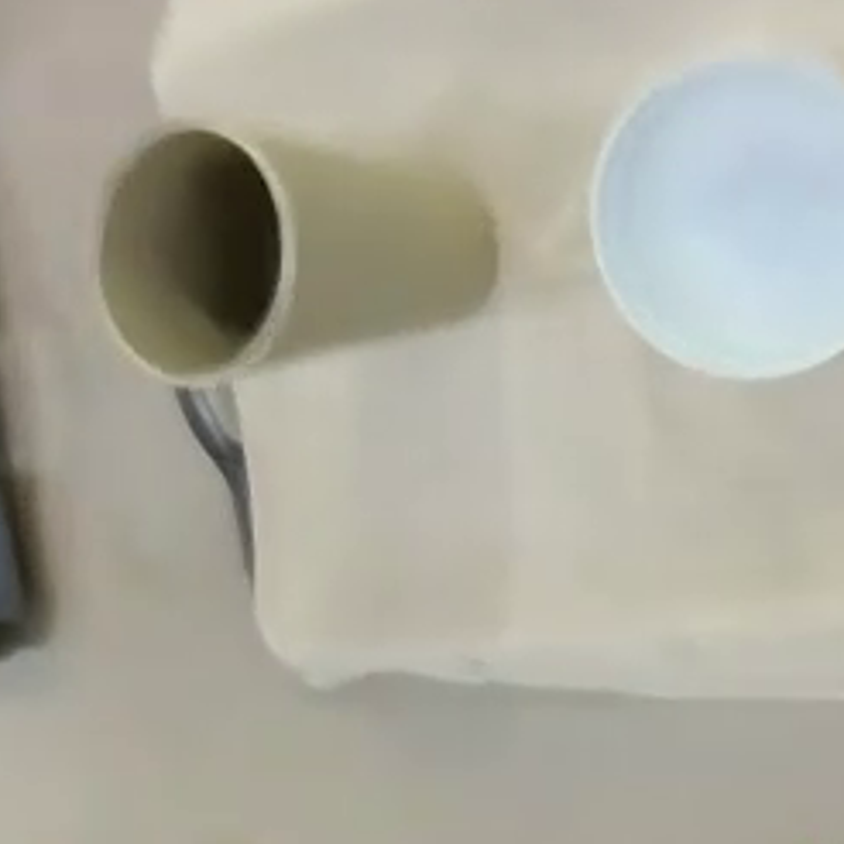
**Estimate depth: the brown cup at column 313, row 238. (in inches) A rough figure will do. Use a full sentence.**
The distance between the lens and the brown cup at column 313, row 238 is 15 inches.

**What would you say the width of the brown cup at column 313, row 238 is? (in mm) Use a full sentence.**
In reality, the brown cup at column 313, row 238 is 69 millimetres wide.

